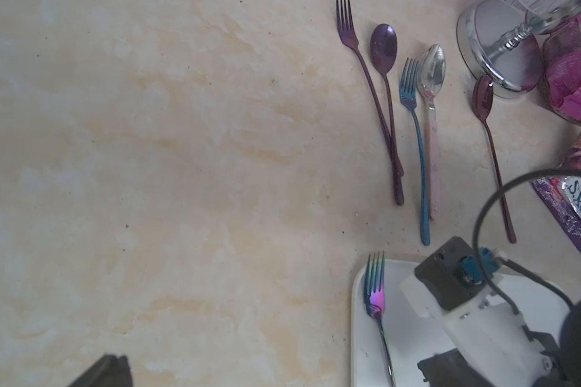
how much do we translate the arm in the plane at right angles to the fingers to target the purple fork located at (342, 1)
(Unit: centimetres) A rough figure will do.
Right 9 centimeters and up 9 centimeters
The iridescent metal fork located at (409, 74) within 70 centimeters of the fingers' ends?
Yes
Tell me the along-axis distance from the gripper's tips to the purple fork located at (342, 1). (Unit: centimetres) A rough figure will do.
Approximately 36 centimeters
